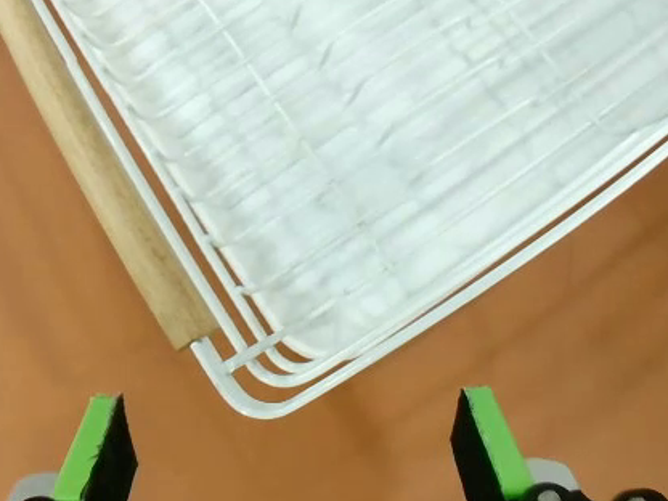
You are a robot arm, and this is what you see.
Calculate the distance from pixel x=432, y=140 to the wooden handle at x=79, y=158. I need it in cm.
18.9 cm

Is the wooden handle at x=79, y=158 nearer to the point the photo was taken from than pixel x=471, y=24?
yes

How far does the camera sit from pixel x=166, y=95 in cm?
30.6 cm

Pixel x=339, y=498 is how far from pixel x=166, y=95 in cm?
23.8 cm

